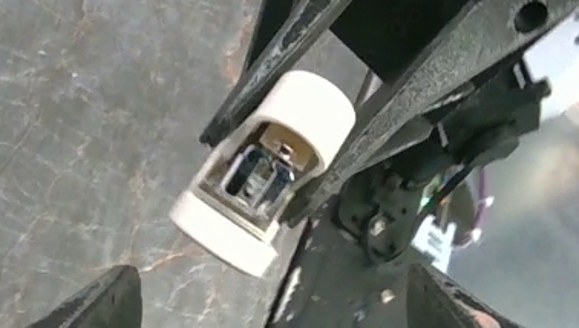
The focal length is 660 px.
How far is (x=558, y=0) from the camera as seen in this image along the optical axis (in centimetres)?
17.0

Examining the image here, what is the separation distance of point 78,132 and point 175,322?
134 millimetres

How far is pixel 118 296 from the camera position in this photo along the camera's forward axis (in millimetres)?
124

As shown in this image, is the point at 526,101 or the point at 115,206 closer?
the point at 115,206

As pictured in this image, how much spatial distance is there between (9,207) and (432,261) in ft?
1.10

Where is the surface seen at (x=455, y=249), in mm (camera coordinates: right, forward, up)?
(144, 576, -74)

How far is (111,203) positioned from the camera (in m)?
0.41

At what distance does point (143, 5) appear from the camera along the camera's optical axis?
0.49m

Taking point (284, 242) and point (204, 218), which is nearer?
point (204, 218)

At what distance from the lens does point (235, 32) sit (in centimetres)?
53.5

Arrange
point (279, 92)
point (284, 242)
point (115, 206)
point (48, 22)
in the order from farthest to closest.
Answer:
point (284, 242)
point (48, 22)
point (115, 206)
point (279, 92)

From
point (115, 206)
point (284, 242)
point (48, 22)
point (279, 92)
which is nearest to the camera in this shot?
point (279, 92)

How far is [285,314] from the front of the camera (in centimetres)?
44.9

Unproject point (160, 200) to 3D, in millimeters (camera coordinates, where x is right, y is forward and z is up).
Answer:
(-85, 432, -24)

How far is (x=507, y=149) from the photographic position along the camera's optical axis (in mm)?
480

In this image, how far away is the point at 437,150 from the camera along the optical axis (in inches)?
20.40

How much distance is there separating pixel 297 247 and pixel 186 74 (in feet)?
0.50

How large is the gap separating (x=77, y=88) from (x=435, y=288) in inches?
14.13

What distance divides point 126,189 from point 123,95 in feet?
0.23

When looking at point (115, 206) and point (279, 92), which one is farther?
point (115, 206)

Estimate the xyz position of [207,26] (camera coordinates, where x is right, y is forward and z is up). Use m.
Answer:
(-0.064, 0.522, 0.107)

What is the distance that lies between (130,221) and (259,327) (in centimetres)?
10.9

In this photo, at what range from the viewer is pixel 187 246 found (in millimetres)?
428
